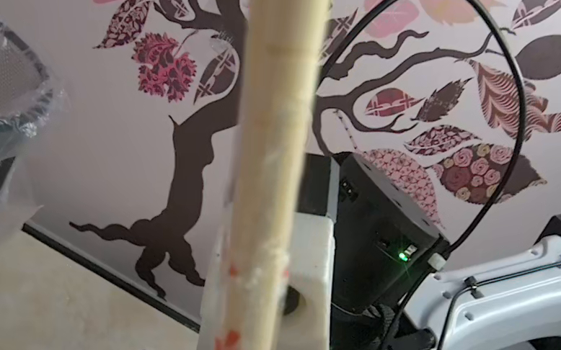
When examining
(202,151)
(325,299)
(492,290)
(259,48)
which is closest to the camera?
(259,48)

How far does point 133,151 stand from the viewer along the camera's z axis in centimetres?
70.6

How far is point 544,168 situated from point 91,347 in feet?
2.149

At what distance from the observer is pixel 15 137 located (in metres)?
0.342

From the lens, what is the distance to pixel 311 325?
0.132m

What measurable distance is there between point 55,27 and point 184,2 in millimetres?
175

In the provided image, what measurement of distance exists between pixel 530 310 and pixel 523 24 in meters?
0.423

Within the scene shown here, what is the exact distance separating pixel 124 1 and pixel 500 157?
1.783 feet

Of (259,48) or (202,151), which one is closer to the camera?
(259,48)

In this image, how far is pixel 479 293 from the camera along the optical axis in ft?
1.112

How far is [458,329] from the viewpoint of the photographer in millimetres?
315

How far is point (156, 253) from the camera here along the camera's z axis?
0.763 meters

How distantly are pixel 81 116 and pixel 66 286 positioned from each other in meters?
0.228

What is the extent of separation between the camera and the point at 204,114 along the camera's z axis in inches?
27.10

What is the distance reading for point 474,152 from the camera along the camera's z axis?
708 mm

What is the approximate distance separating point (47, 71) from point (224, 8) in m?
0.277

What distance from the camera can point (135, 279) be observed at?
0.782 m

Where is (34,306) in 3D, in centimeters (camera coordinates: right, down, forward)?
(-30.3, 15.2, 55.9)

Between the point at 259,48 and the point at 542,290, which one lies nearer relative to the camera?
the point at 259,48

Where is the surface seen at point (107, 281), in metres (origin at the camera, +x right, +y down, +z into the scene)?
(-0.253, 0.147, 0.676)

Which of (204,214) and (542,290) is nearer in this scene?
(542,290)

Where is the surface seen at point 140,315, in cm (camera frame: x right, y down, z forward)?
(-20.2, 18.9, 66.0)

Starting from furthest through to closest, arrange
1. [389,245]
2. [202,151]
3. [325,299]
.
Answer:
[202,151], [389,245], [325,299]
